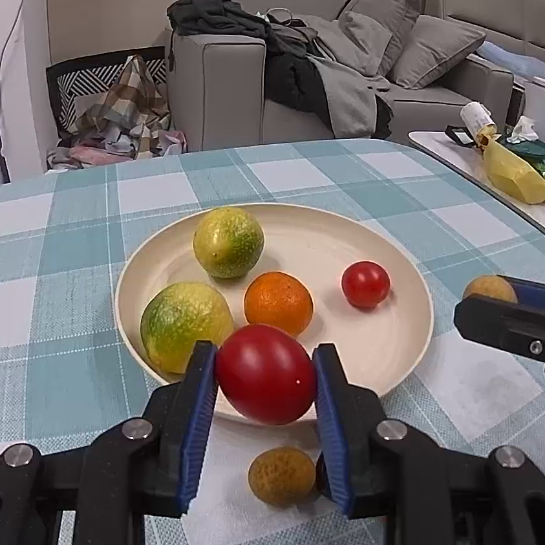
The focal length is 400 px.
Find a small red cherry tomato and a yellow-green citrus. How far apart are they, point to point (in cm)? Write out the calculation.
Small red cherry tomato: pixel (364, 285), depth: about 24.8 cm
Yellow-green citrus: pixel (229, 241), depth: about 25.0 cm
Difference in the image plane: about 9.1 cm
Depth difference = 25.0 - 24.8 = 0.2 cm
Distance = sqrt(difference in the image plane^2 + depth difference^2) = sqrt(9.1^2 + 0.2^2) = 9.1 cm
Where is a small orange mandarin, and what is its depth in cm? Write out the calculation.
Position in the image: (279, 302)
Opposite edges: (245, 292), (314, 312)
Apparent span = sqrt((314 - 245)^2 + (312 - 292)^2) = 72 px
Physical span: about 4.1 cm
Distance from the camera = focal length * physical span / apparent span = 400 * 4.1 / 72 = 22.8 cm
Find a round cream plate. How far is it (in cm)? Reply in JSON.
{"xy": [405, 337], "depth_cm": 22.9}
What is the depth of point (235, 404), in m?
0.108
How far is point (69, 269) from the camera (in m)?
0.285
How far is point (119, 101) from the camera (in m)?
1.430
